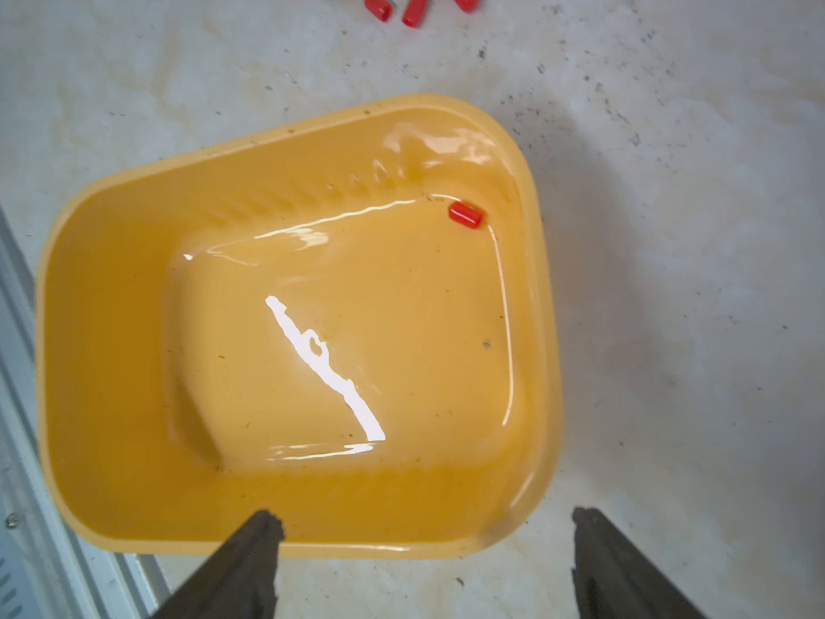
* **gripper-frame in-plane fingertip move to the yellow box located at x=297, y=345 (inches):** 3.1 to the left; 1.5 down
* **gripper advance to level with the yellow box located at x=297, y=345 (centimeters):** 12.8
